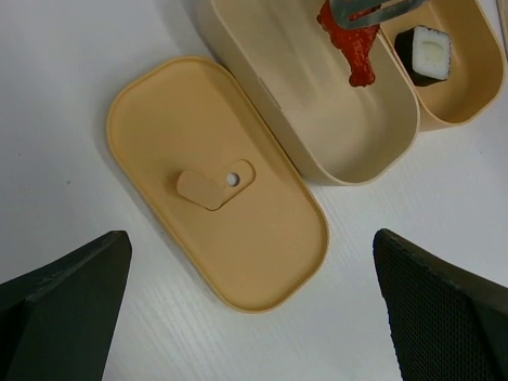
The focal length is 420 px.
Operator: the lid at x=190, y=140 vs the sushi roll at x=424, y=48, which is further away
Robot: sushi roll
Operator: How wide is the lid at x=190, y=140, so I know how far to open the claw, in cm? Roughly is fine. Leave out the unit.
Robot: 10
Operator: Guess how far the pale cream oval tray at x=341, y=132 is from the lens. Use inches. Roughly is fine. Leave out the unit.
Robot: 13
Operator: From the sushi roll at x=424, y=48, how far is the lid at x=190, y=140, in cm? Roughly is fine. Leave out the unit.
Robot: 20
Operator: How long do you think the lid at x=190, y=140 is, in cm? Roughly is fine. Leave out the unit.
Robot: 19
